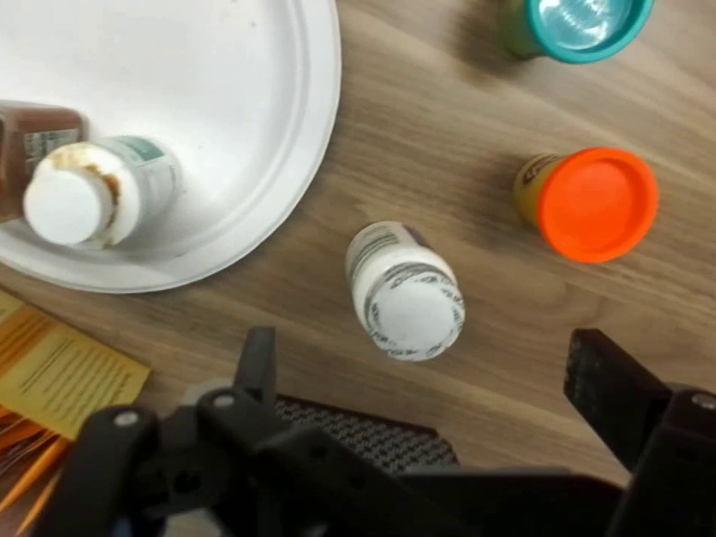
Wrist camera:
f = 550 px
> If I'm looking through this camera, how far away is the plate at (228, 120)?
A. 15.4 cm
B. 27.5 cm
B. 27.5 cm
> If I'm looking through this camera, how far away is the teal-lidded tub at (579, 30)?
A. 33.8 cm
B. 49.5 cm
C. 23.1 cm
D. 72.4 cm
C. 23.1 cm
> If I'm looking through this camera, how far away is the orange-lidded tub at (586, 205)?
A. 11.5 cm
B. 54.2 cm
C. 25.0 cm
C. 25.0 cm
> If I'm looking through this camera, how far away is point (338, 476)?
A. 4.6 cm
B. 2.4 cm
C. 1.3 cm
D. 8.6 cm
D. 8.6 cm
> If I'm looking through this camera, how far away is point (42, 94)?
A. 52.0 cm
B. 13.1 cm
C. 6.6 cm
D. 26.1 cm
D. 26.1 cm
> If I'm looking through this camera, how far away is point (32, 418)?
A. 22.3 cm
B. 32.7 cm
A. 22.3 cm
